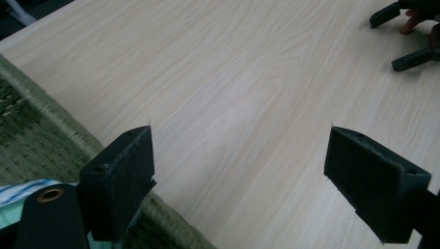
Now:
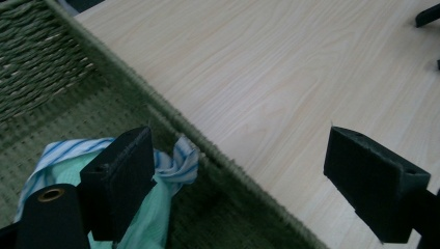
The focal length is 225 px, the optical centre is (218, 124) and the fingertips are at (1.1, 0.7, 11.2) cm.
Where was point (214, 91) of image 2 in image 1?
[170, 109]
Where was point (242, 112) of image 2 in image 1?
[200, 130]
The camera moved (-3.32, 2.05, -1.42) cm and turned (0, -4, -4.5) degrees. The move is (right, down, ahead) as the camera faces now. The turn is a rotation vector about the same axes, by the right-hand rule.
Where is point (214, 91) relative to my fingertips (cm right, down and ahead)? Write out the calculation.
In image 1: (170, 109)
Lens distortion: small
Corrected for the turn = (170, 109) rotated by (0, 4, 4.5) degrees = (187, 106)
Shift in x = 187 − 214 = -27 px
Pixels from centre = 187 − 218 = -31 px
Depth = (focal length × move right − pixels from centre × move ahead) / shift = (225 × (-3.32) − (-31) × (-1.42)) / (-27) = (-747 − 44.02) / (-27) = -791.02 / (-27) = 29.3 cm
Right of the camera = (x − centre x) × depth / focal length = (214 − 218) × 29.3 / 225 = -0.5 cm
Down from the camera = (y − centre y) × depth / focal length = (91 − 124) × 29.3 / 225 = -4.3 cm
Offset = (right, down, depth) − fingertips = (-0.5, -4.3, 29.3) − (1.1, 0.7, 11.2) = (-1.6, -5.0, 18.1) cm
Is that point where the fingertips would close? no
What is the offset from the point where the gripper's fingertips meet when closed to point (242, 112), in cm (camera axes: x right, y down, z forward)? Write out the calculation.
In image 1: (200, 130)
Lens distortion: small
Corrected for the turn = (200, 130) rotated by (0, 4, 4.5) degrees = (215, 129)
Shift in x = 215 − 242 = -27 px
Pixels from centre = 215 − 218 = -3 px
Depth = (focal length × move right − pixels from centre × move ahead) / shift = (225 × (-3.32) − (-3) × (-1.42)) / (-27) = (-747 − 4.26) / (-27) = -751.26 / (-27) = 27.8 cm
Right of the camera = (x − centre x) × depth / focal length = (242 − 218) × 27.8 / 225 = 3.0 cm
Down from the camera = (y − centre y) × depth / focal length = (112 − 124) × 27.8 / 225 = -1.5 cm
Offset = (right, down, depth) − fingertips = (3.0, -1.5, 27.8) − (1.1, 0.7, 11.2) = (1.9, -2.2, 16.6) cm
Is that point where the fingertips would close? no
